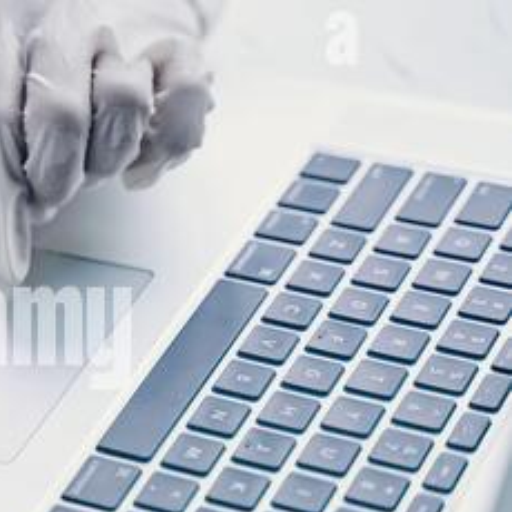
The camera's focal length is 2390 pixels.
Question: Camera distance of the black keyboard key at (183,370)?
Answer: 88.3 centimetres.

